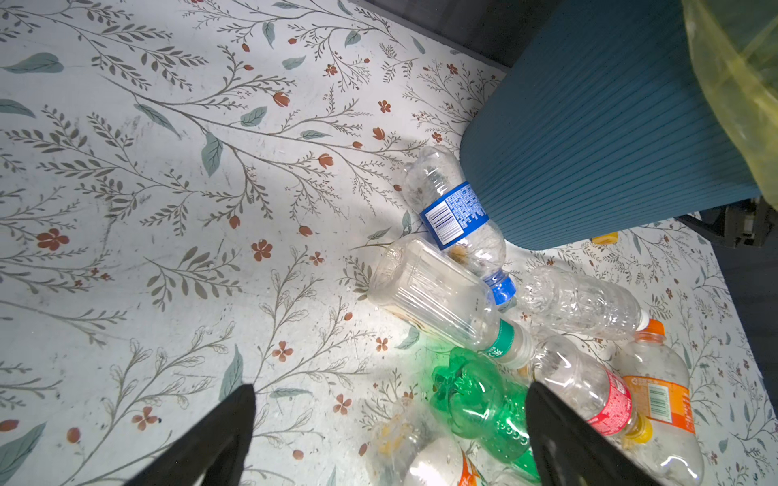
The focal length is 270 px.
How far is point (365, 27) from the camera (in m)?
0.354
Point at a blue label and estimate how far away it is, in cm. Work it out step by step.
Position in the image: (455, 215)
Endpoints: (429, 231), (478, 200)
Size in pixels = √((478 - 429)² + (231 - 200)²) = 58 px
Actual size ≈ 5.3 cm
Depth = focal length · actual size / size in pixels = 270 · 5.3 / 58 = 24.7 cm
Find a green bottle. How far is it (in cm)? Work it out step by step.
Position in the image: (479, 402)
Endpoints: (475, 439), (518, 383)
Size in pixels = √((518 - 475)² + (439 - 383)²) = 71 px
Actual size ≈ 5.6 cm
Depth = focal length · actual size / size in pixels = 270 · 5.6 / 71 = 21.3 cm
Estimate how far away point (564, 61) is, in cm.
21.5
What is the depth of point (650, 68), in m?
0.168
